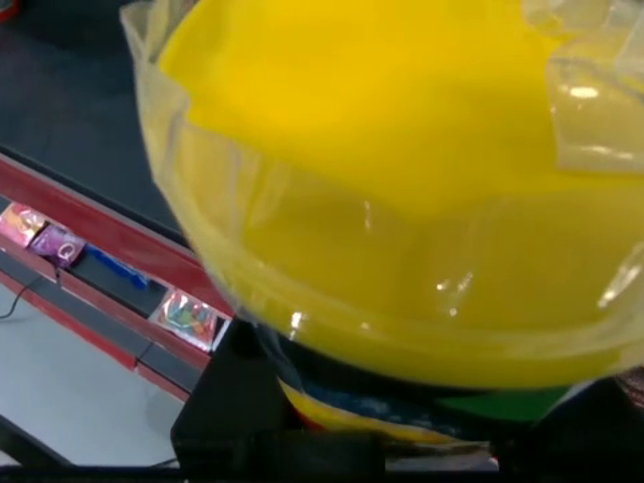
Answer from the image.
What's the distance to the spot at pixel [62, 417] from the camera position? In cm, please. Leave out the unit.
113.6

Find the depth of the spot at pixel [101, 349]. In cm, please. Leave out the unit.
120.2

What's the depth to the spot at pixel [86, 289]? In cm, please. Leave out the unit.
83.0

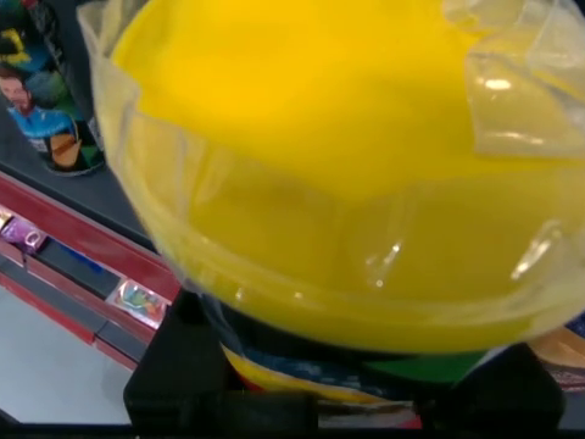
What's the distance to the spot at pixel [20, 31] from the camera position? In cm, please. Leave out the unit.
26.8

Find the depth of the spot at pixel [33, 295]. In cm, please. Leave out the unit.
117.5

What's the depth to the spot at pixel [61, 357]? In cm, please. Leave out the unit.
112.1

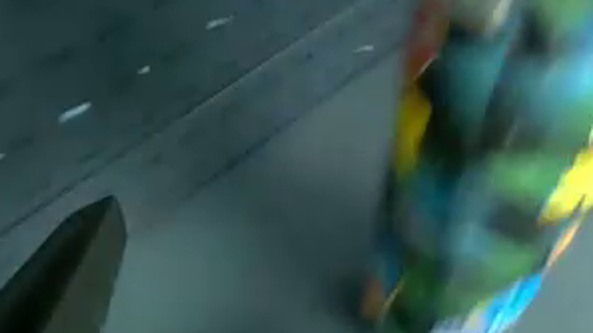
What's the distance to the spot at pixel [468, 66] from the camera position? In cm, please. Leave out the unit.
16.1

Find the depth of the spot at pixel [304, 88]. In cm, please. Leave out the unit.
36.5

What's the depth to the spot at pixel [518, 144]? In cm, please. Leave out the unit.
16.7

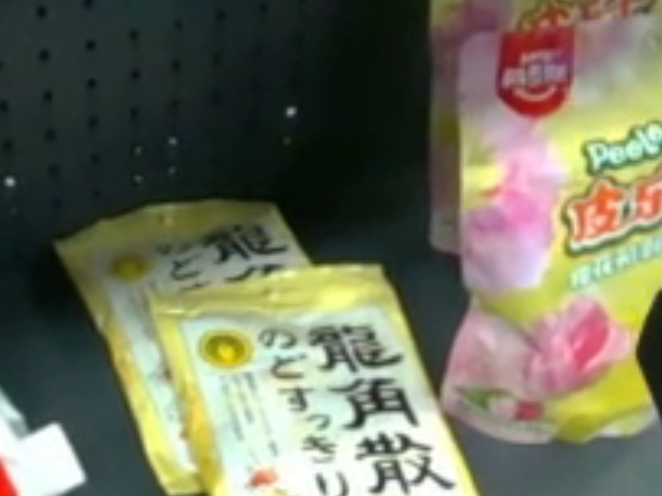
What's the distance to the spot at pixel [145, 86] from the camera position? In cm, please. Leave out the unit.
57.1

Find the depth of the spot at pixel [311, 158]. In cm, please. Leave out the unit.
66.2

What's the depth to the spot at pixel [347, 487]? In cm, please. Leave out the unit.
48.2

